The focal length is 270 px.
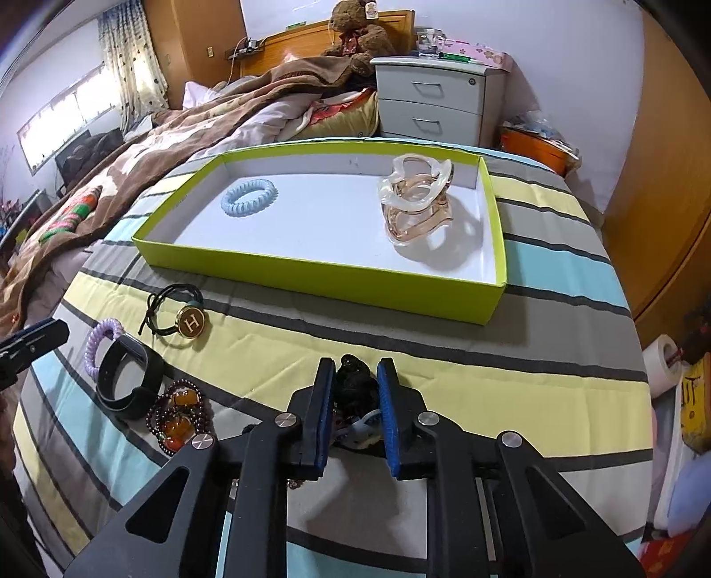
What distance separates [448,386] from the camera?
0.119m

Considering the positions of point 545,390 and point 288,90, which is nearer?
point 545,390

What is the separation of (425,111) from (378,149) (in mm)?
757

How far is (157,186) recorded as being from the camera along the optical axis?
0.326 metres

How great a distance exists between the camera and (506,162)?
9.81 inches

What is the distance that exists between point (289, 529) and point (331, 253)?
0.159m

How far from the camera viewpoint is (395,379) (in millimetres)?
102

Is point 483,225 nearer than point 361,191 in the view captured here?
Yes

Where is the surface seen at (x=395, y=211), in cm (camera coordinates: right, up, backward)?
(2.4, 5.0, -15.0)

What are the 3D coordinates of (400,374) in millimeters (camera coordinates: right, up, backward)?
(22, -36, -125)

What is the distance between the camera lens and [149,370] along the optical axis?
0.394 ft

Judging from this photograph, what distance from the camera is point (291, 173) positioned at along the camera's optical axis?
257 mm

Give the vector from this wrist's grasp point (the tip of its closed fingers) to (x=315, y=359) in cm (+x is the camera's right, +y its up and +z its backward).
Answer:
(-2.0, 0.6, -0.5)

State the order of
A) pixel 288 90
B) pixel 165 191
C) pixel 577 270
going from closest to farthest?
pixel 577 270 < pixel 165 191 < pixel 288 90

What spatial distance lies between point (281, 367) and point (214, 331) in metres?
0.053

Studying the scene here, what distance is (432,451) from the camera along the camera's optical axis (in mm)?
67

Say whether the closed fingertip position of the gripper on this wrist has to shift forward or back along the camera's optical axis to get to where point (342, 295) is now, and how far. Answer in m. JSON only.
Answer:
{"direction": "forward", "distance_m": 0.019}

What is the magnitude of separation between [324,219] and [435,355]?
12.8 cm

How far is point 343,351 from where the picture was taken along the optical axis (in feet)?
0.445

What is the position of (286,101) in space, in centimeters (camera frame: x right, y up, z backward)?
(-20.8, 61.7, -67.1)

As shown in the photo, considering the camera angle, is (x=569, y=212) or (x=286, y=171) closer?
(x=569, y=212)

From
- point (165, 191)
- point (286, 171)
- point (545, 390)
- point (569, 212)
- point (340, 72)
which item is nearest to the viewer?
point (545, 390)

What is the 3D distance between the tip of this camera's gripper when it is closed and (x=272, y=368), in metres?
0.043

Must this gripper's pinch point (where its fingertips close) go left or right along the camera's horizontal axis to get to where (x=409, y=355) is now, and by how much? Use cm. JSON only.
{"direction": "right", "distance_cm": 2.6}

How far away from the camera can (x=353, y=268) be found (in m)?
0.125

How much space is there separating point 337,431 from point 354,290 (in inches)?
2.75

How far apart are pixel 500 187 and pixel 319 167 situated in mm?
176
